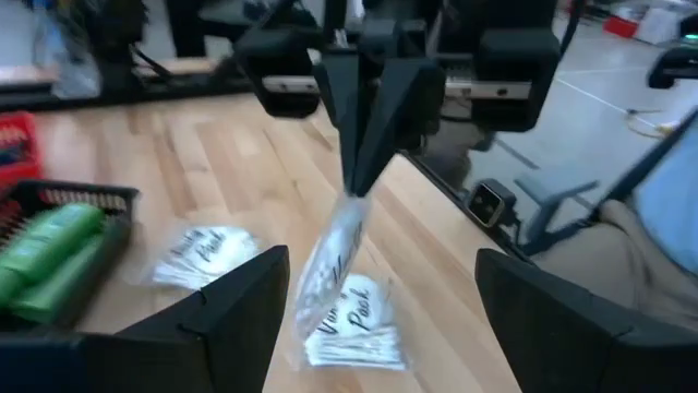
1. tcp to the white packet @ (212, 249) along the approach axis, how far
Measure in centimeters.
around 19.9cm
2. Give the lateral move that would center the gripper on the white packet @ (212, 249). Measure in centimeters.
left by 14.3cm
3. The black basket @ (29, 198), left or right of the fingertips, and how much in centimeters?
left by 31.6cm
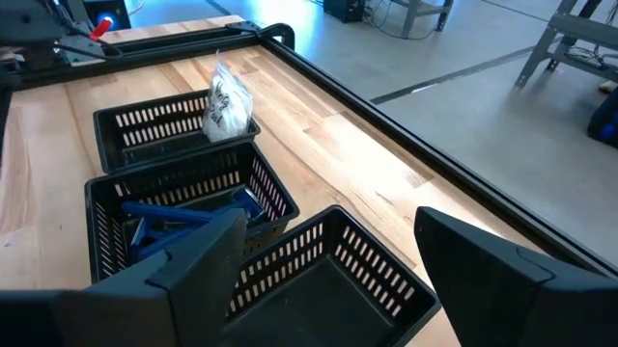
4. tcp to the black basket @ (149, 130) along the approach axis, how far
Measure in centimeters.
around 27.9cm
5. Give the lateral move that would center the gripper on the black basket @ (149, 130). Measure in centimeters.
left by 20.4cm
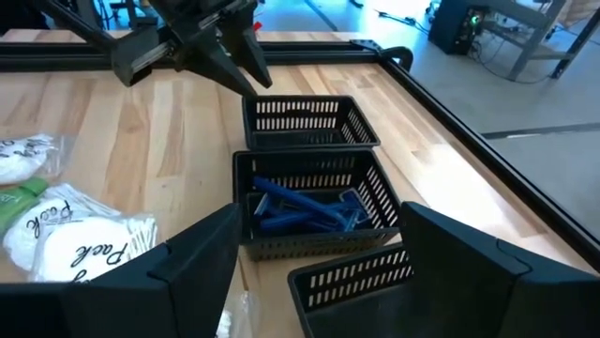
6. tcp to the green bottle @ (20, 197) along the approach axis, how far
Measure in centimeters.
around 15.6cm
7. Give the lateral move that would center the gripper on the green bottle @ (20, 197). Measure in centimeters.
left by 26.9cm
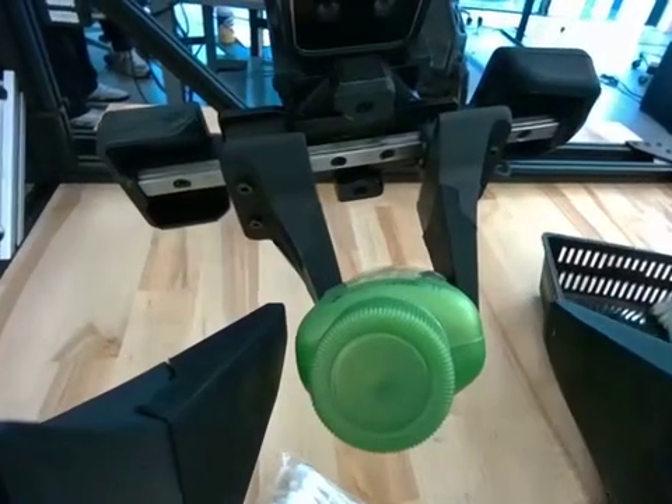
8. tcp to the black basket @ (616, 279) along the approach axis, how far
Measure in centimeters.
around 25.6cm
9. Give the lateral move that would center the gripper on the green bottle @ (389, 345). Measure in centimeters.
left by 0.9cm
